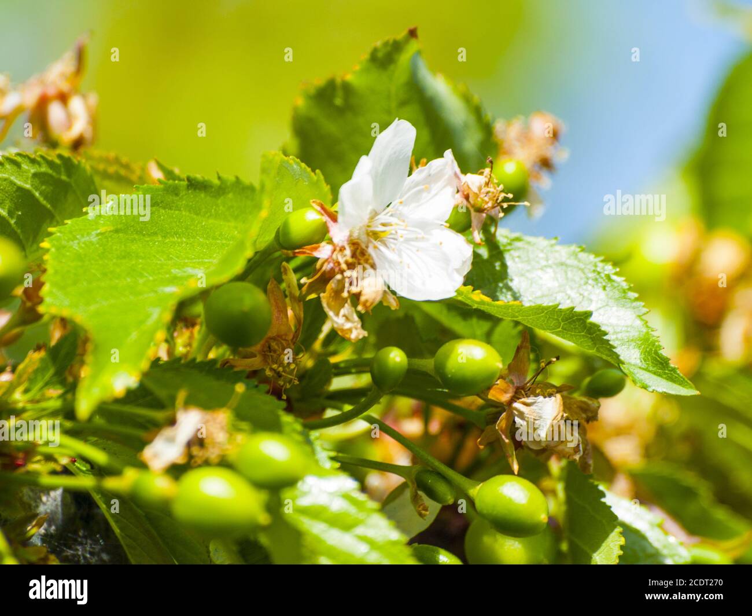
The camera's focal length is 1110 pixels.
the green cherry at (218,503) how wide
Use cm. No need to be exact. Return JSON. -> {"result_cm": 1}
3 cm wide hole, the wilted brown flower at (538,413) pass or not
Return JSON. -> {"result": true}
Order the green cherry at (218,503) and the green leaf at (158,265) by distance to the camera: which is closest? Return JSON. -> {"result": "green cherry"}
